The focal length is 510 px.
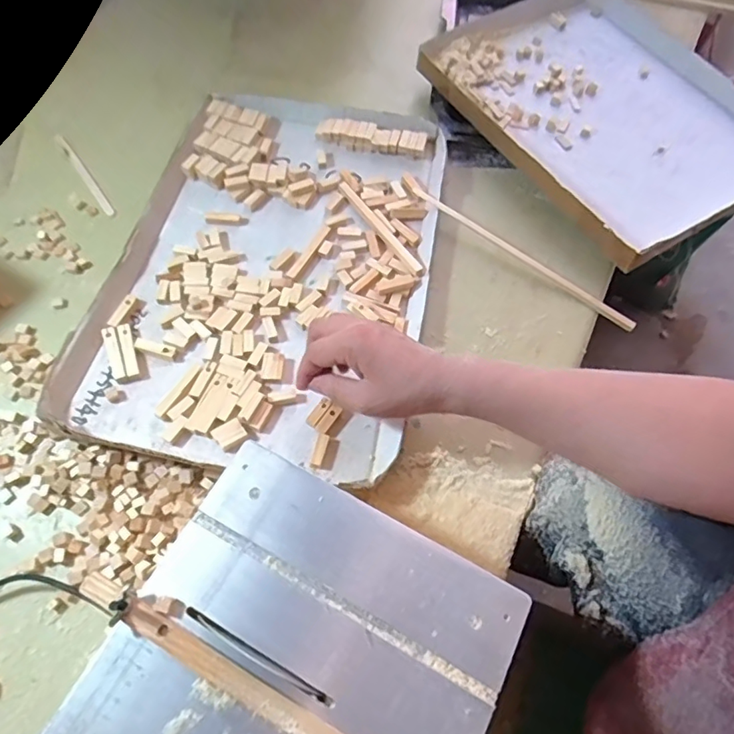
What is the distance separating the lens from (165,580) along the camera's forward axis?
0.341 m

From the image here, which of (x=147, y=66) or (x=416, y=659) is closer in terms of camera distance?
(x=416, y=659)

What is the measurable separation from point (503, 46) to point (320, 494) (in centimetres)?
66.6

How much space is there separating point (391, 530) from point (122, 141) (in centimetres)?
58.9

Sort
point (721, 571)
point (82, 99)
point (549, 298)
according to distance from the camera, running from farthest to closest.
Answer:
1. point (82, 99)
2. point (549, 298)
3. point (721, 571)

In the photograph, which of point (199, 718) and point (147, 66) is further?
point (147, 66)

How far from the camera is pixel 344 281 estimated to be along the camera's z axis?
1.797 ft

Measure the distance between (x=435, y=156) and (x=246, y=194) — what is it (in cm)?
23.4

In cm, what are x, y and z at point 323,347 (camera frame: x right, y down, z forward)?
(-3.5, -1.6, 41.2)

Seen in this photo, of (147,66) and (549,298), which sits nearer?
(549,298)

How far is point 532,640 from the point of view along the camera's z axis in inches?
26.03

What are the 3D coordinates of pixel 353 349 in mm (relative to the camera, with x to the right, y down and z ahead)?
(-10, -13, 388)

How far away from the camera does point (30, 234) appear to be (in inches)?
22.47

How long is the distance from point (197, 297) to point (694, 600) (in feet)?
1.603

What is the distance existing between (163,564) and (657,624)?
1.148 feet

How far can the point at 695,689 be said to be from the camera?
355mm

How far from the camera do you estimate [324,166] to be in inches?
24.73

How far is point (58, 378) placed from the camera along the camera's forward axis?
46.4 centimetres

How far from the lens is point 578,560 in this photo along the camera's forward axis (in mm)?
397

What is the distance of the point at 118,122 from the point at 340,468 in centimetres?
54.1

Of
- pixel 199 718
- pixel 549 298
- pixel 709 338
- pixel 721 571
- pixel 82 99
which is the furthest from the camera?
pixel 709 338

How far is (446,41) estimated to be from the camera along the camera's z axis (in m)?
0.686

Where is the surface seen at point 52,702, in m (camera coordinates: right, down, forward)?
(-0.236, 0.252, 0.386)
